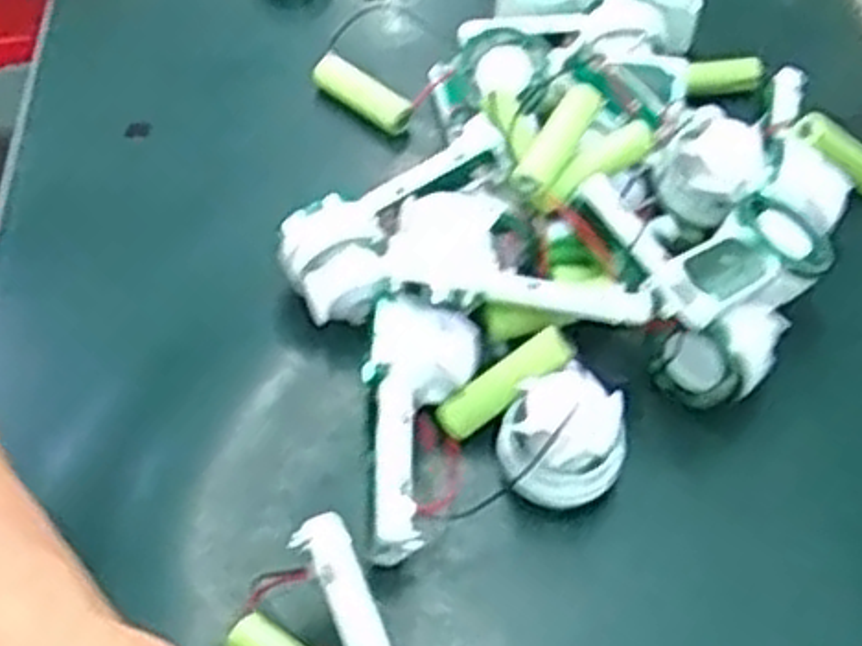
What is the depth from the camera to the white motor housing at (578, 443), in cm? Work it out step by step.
Edges: (567, 365), (566, 511)
Physical span across the line of sight ≈ 4.9 cm
Apparent span = √((567 - 566)² + (511 - 365)²) = 146 px
Focal length ≈ 1210 px
Depth = focal length · physical span / apparent span = 1210 · 4.9 / 146 = 40.6 cm
